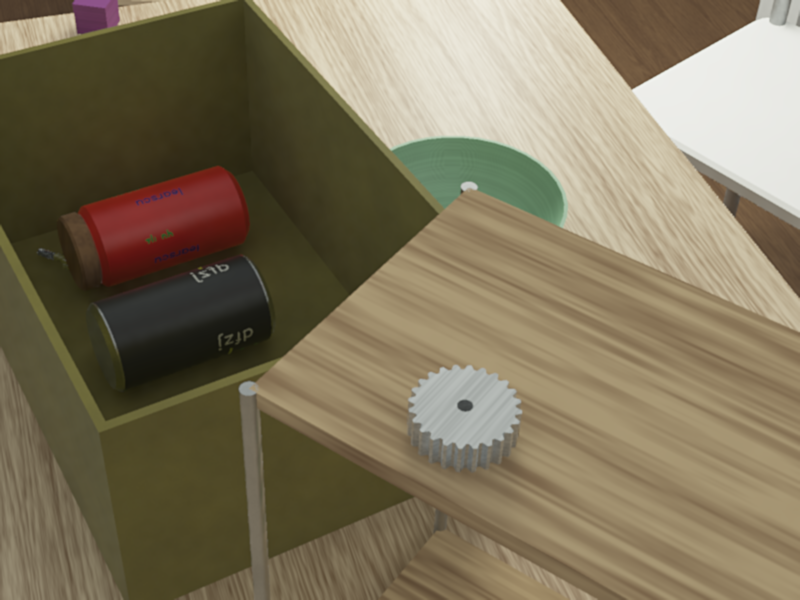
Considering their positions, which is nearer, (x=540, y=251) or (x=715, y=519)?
(x=715, y=519)

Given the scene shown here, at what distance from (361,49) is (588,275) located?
724 mm

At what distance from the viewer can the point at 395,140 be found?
1.19m

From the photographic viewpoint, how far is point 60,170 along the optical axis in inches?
41.25

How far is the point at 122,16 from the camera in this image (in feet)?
4.37

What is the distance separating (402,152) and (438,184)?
0.04 metres

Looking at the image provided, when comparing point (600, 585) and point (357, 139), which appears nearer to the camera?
point (600, 585)

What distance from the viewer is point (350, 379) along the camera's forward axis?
0.57m

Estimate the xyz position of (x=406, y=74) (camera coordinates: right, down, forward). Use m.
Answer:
(0.006, -0.216, 1.272)

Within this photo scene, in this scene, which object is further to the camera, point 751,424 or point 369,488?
point 369,488

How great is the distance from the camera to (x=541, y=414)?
562 mm

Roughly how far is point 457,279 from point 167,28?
19.11 inches

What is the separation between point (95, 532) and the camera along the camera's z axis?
2.769 feet

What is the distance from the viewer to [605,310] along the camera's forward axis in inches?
24.07

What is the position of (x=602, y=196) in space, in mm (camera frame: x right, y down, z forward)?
(174, -89, 1142)

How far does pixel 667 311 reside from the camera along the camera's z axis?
2.009ft

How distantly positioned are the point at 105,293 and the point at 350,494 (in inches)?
11.50
